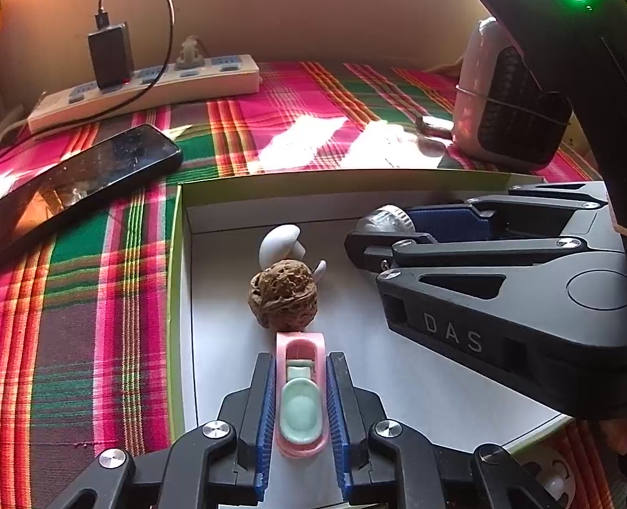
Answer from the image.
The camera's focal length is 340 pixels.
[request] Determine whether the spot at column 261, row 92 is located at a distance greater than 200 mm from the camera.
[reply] Yes
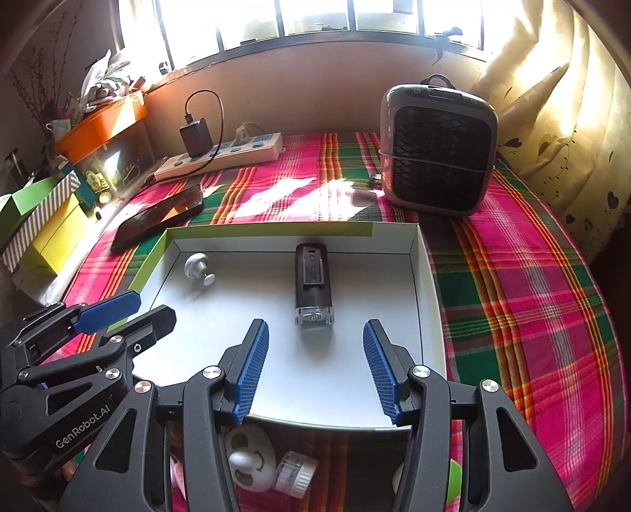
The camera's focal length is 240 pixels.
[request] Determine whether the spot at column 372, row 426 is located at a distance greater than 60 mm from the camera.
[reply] Yes
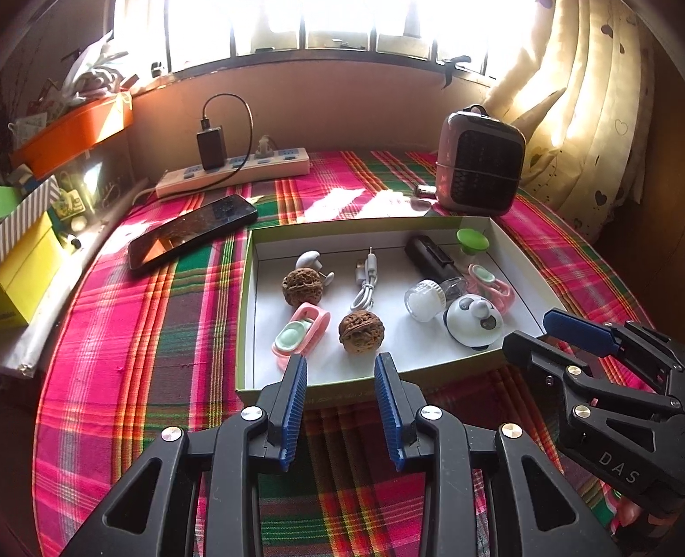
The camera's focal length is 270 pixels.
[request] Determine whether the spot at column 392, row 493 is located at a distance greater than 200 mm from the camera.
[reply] No
